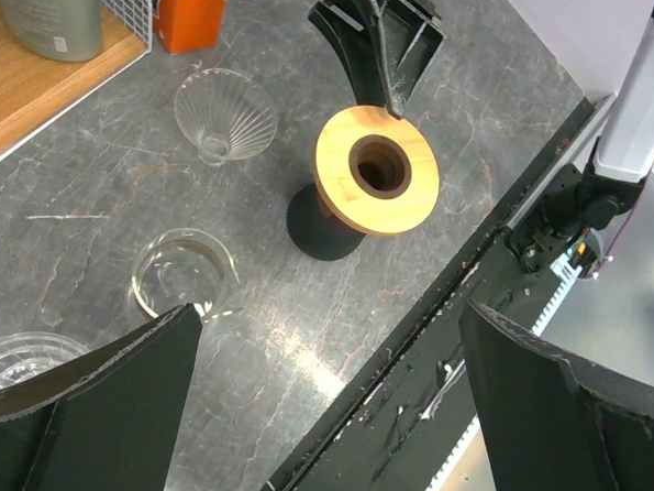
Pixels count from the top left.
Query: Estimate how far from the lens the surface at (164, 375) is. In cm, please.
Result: 11.8 cm
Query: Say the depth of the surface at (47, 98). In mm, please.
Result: 461 mm
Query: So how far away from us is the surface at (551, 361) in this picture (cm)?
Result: 9.2 cm
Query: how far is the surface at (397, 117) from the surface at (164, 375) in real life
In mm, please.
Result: 346 mm
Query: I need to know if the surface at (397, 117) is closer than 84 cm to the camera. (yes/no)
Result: yes
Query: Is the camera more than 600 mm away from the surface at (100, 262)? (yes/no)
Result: no
